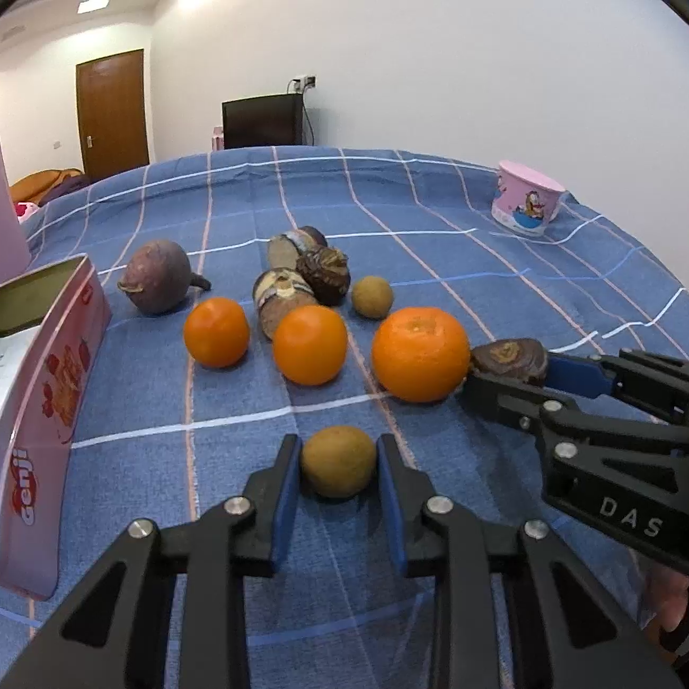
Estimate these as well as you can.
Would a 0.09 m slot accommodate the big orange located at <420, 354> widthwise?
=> yes
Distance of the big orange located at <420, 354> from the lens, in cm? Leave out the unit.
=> 13.1
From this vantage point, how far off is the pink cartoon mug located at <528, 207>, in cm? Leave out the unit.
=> 33.8
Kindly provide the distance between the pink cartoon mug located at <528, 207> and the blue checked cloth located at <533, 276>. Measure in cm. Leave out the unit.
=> 17.0
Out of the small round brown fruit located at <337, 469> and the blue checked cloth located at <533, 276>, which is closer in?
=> small round brown fruit
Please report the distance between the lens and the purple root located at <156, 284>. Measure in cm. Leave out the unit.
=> 16.7
